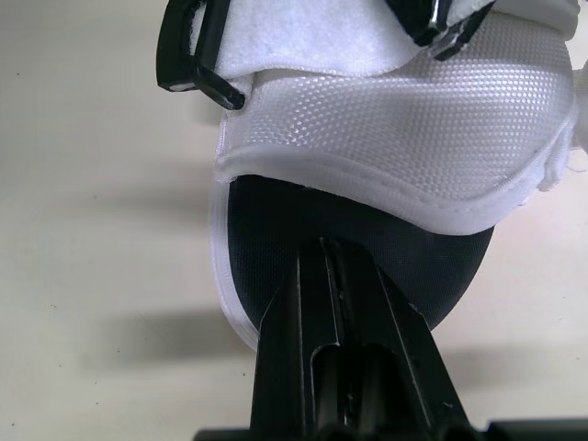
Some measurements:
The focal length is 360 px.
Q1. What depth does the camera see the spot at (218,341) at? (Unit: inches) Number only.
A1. 4.4

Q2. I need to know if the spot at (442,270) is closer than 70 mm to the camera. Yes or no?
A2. no

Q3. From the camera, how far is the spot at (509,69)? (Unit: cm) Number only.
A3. 8.6

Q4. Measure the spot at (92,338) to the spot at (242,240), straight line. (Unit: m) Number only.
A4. 0.052

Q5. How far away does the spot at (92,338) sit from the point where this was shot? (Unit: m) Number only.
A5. 0.103

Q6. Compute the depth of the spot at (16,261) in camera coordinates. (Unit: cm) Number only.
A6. 10.3

